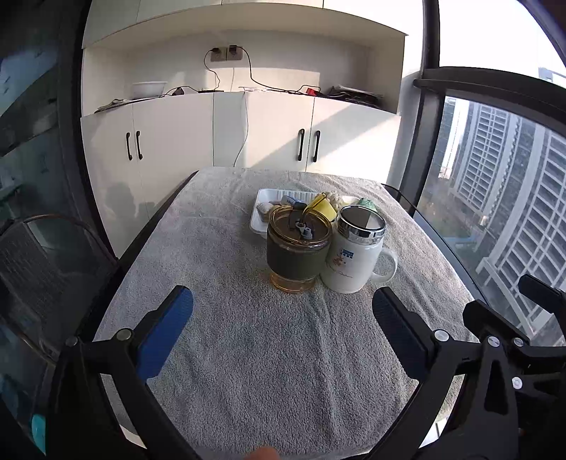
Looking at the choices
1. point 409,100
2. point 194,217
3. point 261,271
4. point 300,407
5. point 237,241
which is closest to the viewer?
point 300,407

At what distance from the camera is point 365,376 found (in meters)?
0.211

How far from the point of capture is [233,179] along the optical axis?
0.673m

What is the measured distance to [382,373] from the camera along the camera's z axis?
213 millimetres

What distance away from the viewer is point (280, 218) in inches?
11.90

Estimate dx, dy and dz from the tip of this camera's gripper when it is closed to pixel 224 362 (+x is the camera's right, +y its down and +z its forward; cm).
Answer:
(-6.8, 12.9, 9.0)

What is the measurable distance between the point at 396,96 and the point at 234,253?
89.9 centimetres

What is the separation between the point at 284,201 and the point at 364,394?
1.297 feet

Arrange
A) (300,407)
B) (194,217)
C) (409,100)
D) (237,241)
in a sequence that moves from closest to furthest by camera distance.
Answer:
(300,407) → (237,241) → (194,217) → (409,100)

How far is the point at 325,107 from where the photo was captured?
2.405 feet

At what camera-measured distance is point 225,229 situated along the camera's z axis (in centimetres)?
45.0

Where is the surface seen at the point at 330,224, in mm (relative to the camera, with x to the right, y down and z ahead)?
(69, -2, 300)

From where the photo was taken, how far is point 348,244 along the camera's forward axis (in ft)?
0.943

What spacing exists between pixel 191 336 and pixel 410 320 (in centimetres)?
26.2

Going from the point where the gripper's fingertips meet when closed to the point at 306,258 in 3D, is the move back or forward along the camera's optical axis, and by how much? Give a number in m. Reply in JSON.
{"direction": "forward", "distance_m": 0.145}

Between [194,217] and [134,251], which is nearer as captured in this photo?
[134,251]

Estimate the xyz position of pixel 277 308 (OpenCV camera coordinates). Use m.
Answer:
(-0.006, 0.118, 0.298)

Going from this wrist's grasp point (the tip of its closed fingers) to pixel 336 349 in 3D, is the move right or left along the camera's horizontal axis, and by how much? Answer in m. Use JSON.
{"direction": "right", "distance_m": 0.073}

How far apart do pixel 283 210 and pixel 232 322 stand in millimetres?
173

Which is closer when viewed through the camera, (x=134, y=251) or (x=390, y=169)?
(x=134, y=251)

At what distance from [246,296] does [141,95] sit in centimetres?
100.7

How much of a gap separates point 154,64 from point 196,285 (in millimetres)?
1340

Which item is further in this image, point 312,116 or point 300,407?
point 312,116

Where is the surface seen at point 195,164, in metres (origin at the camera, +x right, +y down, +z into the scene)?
(-0.357, -0.261, 0.839)

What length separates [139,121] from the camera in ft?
2.336

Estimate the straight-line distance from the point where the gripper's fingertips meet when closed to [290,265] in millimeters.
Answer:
153

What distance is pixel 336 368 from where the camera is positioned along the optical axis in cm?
22.3
